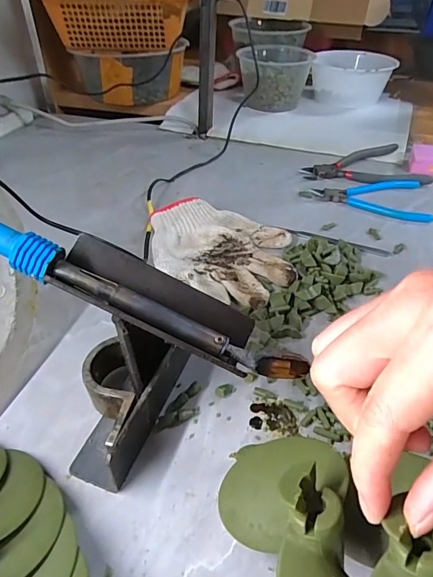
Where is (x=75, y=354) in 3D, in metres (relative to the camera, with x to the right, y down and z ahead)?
(-0.121, 0.057, 0.355)

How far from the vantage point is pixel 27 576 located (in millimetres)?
203

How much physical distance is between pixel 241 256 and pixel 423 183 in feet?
1.021

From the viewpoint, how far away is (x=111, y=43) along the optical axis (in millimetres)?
781

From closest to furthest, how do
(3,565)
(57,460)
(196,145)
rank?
(3,565) → (57,460) → (196,145)

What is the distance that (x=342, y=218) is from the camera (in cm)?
52.6

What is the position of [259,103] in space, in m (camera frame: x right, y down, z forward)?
(0.081, -0.350, 0.781)

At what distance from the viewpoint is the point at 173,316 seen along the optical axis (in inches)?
10.54

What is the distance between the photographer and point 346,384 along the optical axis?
166 mm

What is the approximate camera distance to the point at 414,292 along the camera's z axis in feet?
0.527

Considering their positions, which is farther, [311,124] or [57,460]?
[311,124]

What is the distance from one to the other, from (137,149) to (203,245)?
332 mm

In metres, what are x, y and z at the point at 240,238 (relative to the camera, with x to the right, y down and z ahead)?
(0.027, -0.057, 0.470)

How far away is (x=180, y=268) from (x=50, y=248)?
0.616 ft

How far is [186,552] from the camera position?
241 mm

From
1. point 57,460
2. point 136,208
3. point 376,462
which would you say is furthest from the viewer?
point 136,208

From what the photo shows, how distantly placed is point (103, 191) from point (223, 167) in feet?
0.618

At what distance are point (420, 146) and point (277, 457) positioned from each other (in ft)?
1.820

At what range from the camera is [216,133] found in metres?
0.739

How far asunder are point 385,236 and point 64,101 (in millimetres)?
774

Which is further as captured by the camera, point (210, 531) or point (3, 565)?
point (210, 531)

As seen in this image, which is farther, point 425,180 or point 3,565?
point 425,180

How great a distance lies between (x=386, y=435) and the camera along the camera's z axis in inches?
5.88
